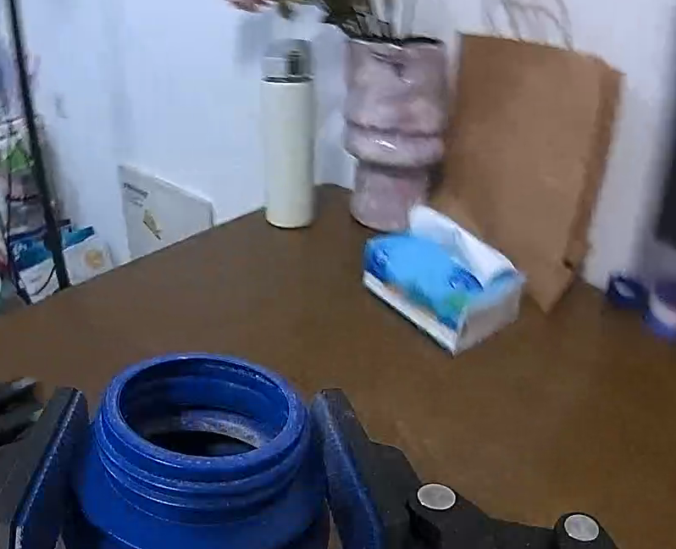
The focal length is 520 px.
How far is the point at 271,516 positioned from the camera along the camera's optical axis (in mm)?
100

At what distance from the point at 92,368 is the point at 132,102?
0.938m

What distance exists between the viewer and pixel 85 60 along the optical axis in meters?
1.230

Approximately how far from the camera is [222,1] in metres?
0.835

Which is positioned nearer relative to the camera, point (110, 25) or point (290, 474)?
point (290, 474)

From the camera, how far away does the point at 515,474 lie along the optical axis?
1.164ft

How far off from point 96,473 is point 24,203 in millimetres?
1865

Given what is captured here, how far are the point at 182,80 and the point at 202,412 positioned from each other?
3.329 ft

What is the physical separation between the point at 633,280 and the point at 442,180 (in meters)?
0.274

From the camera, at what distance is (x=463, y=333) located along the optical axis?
1.517 feet

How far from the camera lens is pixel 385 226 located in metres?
0.669

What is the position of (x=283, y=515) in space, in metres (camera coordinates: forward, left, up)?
(0.101, 0.009, -0.051)

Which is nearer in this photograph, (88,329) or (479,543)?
(479,543)

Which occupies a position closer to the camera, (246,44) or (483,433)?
(483,433)

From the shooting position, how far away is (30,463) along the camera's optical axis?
8.1cm

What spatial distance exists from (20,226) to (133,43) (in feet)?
3.069

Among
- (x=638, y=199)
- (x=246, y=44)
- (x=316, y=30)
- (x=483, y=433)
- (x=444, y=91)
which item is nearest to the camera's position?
(x=483, y=433)

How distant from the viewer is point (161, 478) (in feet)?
0.288

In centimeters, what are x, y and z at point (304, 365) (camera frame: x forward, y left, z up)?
(44.5, 2.7, -7.8)

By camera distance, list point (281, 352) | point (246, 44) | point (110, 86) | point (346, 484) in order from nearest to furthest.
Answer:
point (346, 484) < point (281, 352) < point (246, 44) < point (110, 86)

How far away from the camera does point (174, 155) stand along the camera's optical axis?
43.99 inches

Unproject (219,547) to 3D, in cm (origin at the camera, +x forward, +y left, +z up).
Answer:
(9.0, 2.0, -5.3)

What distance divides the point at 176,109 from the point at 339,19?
1.969 ft
